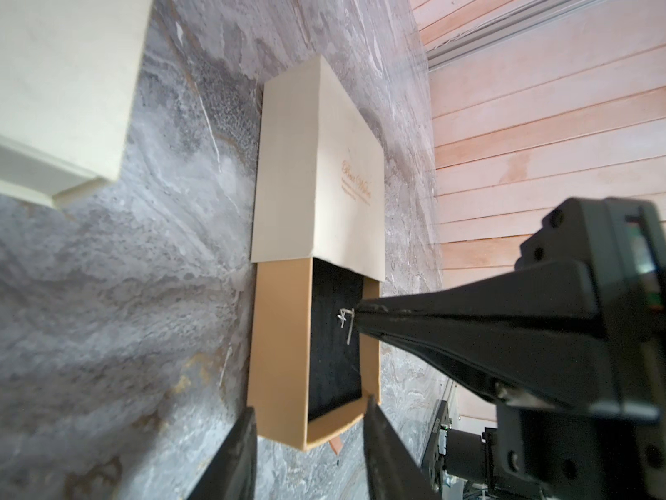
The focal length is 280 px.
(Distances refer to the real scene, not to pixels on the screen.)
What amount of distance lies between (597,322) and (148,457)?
0.150m

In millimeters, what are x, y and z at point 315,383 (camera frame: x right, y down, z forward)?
(-9, 62, 136)

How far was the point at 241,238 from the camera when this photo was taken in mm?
125

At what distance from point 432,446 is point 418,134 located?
478 millimetres

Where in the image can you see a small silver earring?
(343, 319)

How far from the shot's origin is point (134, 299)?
0.083 metres

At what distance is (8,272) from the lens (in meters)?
0.059

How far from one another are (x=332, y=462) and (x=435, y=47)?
84.1 centimetres

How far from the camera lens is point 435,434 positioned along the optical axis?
0.444 metres

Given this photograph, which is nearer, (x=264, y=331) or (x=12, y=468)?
(x=12, y=468)

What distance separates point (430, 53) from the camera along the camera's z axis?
2.389 feet

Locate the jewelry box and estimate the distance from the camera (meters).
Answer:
(321,173), 0.119 meters

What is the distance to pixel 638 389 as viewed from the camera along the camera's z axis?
87 millimetres

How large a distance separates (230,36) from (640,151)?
804mm

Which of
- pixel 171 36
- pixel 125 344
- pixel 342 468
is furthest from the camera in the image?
pixel 342 468

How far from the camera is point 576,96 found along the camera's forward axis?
64.2 centimetres

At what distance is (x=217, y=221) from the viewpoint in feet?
0.375

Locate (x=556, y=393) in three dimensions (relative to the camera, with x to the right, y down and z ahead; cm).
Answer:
(6.8, 4.1, 9.1)

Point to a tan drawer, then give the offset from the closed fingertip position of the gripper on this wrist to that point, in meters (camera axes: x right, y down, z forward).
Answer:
(279, 346), offset (-0.015, -0.015, 0.019)

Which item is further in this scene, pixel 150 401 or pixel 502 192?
pixel 502 192
